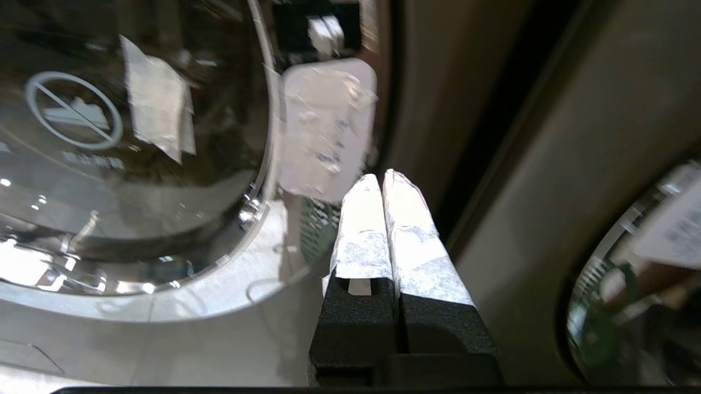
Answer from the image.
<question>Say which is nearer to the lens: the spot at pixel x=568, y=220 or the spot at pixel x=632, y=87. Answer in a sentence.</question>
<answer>Checking the spot at pixel x=568, y=220 against the spot at pixel x=632, y=87, the one with less depth is the spot at pixel x=632, y=87.</answer>
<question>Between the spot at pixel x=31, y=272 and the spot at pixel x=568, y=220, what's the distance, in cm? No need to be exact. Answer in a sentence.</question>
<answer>From the spot at pixel x=31, y=272 to the spot at pixel x=568, y=220 it is 49 centimeters.</answer>
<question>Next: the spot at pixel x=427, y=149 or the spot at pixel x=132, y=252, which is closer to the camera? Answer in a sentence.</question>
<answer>Of the spot at pixel x=427, y=149 and the spot at pixel x=132, y=252, nearest the camera position is the spot at pixel x=427, y=149.</answer>
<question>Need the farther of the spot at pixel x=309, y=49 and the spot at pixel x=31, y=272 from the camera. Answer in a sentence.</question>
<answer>Between the spot at pixel x=309, y=49 and the spot at pixel x=31, y=272, the greater distance from the camera belongs to the spot at pixel x=31, y=272.</answer>
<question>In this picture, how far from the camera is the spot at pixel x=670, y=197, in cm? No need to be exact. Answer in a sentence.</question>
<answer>From where the picture was taken, the spot at pixel x=670, y=197 is about 21 centimeters away.</answer>
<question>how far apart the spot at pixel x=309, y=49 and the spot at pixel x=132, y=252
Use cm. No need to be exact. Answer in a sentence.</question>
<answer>A straight line from the spot at pixel x=309, y=49 to the spot at pixel x=132, y=252 would be 27 centimeters long.</answer>
